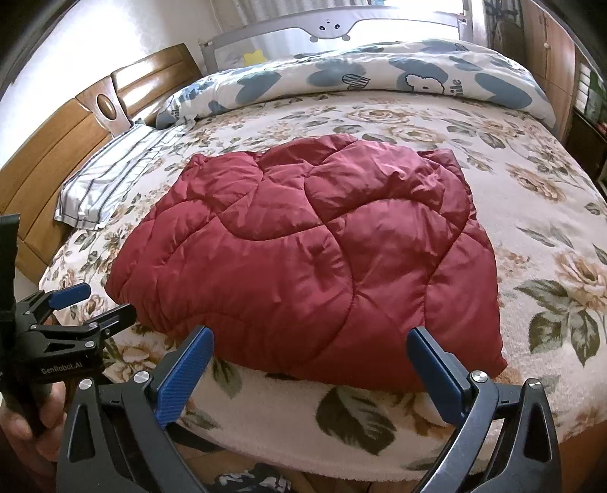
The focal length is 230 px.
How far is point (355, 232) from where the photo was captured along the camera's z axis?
7.71 inches

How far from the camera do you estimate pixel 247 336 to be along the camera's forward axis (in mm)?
179

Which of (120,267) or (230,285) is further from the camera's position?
(120,267)

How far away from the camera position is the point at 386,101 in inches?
24.20

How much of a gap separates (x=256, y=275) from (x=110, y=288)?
0.261 metres

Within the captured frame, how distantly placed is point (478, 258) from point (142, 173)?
1.026m

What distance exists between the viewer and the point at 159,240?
0.825ft

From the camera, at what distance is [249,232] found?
8.46 inches

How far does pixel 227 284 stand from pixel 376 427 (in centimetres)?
18.8

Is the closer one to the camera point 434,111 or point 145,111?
point 434,111

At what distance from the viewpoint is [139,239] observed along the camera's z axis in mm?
272

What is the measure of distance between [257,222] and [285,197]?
0.040 meters

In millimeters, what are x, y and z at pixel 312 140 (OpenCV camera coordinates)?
(5, -163, 289)

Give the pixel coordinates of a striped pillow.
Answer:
(110,182)

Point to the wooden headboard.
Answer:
[49,152]

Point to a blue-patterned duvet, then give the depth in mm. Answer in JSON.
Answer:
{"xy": [379, 76], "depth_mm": 631}

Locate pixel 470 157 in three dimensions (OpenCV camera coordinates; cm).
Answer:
(35.3, -22.3, 38.2)

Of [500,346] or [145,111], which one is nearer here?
[500,346]

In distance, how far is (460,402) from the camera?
57 mm

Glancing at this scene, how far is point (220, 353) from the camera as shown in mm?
199
